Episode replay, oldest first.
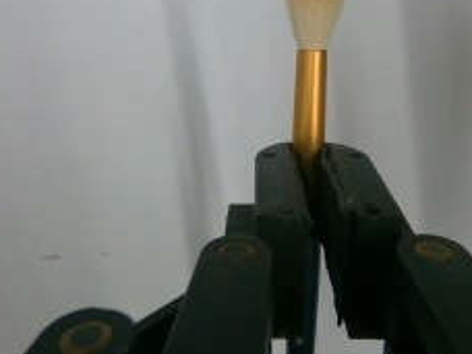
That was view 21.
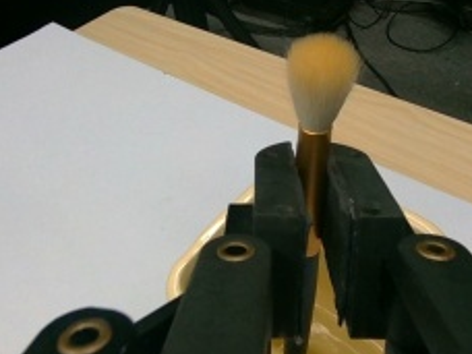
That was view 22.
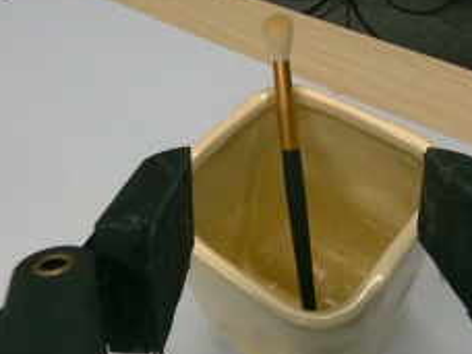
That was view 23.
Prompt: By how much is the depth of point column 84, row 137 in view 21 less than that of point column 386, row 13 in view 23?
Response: 1273mm

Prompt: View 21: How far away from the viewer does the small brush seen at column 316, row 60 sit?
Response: 79mm

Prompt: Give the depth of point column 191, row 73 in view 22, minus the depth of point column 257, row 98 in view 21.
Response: 309mm

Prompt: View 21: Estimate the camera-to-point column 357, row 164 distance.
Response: 84mm

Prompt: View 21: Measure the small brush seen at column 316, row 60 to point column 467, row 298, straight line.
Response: 45mm

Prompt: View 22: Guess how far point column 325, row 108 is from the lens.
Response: 85mm

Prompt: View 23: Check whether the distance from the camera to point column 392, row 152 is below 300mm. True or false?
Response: true

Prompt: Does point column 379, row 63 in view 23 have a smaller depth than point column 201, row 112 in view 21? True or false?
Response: false

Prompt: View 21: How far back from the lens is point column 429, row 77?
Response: 162mm

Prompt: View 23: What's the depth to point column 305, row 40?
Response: 407mm

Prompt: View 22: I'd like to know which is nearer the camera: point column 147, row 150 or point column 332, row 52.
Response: point column 332, row 52

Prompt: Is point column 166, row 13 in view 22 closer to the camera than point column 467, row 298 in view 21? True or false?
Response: false

